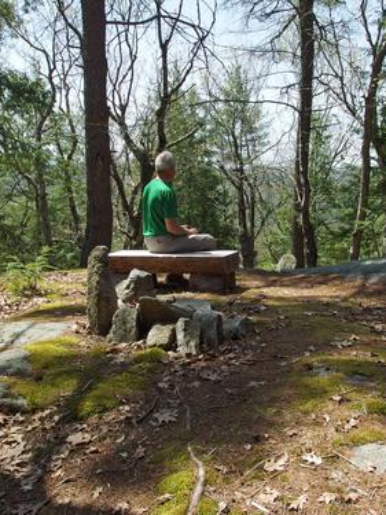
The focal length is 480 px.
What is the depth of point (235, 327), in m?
5.518
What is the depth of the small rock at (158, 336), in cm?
527.7
